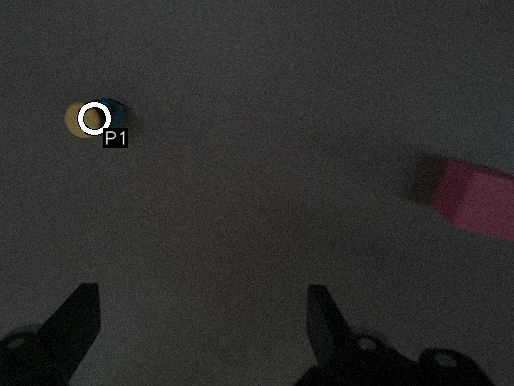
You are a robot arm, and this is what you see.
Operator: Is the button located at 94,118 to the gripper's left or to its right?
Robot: Left
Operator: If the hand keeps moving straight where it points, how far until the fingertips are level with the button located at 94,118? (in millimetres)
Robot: 222 mm
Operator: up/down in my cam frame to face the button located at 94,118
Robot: Up
